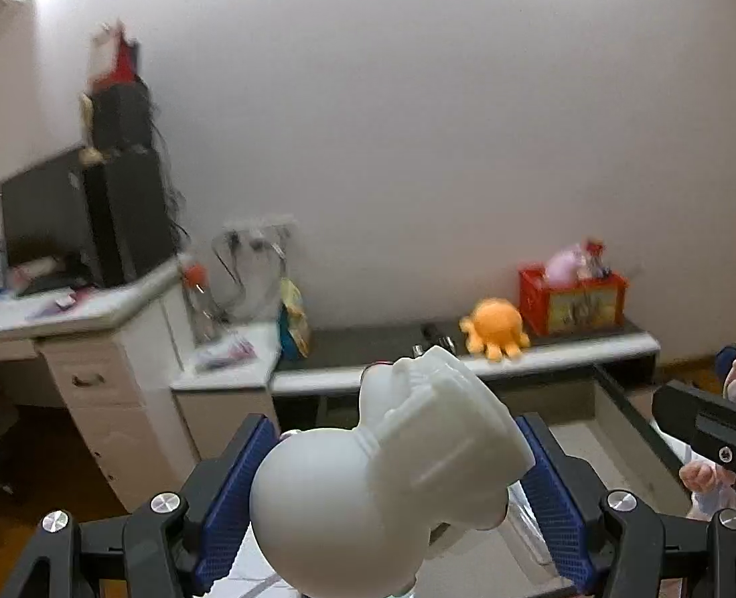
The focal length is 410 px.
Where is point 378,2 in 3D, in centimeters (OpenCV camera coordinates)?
(2.0, -92.3, 104.0)

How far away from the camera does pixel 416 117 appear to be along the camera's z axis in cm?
116.9

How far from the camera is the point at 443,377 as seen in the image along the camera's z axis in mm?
80

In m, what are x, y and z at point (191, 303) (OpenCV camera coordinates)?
(-0.557, 0.010, 1.221)

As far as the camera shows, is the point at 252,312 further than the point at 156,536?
Yes

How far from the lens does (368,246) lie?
4.282ft

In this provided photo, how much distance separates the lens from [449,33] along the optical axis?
1073 millimetres

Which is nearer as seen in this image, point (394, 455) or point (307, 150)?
point (394, 455)

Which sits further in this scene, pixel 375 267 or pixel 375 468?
pixel 375 267

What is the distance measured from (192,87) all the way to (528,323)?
52.45 inches

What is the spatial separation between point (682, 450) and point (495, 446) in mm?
362

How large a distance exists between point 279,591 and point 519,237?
4.154 feet

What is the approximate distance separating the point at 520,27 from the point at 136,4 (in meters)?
1.321

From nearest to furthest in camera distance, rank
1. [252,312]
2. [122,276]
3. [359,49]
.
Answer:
[122,276] → [359,49] → [252,312]

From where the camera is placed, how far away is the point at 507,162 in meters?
1.209

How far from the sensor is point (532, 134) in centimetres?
117.6

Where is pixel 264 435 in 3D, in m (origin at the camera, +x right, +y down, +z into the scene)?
(-0.029, 0.037, 0.105)

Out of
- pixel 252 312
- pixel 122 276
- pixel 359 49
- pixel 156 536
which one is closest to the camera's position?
pixel 156 536

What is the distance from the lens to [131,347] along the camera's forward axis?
0.893 m

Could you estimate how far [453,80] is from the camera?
3.692 ft

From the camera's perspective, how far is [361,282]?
1345 mm

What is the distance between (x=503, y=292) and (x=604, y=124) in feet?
2.308

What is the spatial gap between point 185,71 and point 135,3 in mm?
399
